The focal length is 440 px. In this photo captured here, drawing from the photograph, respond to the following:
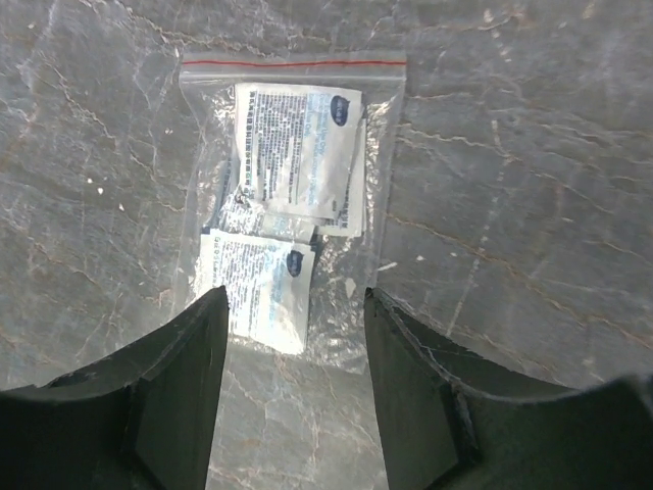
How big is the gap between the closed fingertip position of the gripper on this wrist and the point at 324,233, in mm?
41

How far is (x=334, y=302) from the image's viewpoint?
0.18 m

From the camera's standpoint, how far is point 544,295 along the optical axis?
16.9cm

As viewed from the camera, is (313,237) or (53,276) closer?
(313,237)

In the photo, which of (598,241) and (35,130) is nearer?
(598,241)

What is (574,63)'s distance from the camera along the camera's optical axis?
160 mm

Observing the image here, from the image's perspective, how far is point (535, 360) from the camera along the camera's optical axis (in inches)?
6.76

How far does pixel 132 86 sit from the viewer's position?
0.19m

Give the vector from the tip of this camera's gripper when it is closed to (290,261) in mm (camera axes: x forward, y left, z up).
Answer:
(32, 4, 10)

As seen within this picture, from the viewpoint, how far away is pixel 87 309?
20.9cm

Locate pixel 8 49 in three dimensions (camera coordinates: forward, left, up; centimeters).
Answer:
(20.4, 15.4, 9.5)

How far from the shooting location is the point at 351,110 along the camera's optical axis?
171 millimetres

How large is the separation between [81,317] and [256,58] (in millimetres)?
149

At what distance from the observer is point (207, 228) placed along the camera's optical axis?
0.614 ft

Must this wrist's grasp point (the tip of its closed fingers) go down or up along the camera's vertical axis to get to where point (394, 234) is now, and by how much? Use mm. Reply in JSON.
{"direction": "up", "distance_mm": 22}

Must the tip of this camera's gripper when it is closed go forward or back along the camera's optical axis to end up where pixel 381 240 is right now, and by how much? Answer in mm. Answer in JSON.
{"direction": "forward", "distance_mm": 29}

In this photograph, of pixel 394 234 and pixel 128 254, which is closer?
pixel 394 234

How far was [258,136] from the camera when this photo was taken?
0.569 feet

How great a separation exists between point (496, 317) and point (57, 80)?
0.22 metres

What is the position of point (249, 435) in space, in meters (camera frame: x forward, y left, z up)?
(0.198, 0.035, -0.087)

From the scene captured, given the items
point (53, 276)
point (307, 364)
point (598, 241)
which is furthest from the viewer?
point (53, 276)

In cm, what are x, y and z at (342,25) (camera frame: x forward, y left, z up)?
(17.3, -0.6, 8.6)

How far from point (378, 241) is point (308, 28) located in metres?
0.09

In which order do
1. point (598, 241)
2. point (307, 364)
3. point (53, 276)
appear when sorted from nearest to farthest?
1. point (598, 241)
2. point (307, 364)
3. point (53, 276)

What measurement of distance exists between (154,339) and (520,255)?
5.27 inches

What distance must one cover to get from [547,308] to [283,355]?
0.11 metres

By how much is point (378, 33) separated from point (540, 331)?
0.424ft
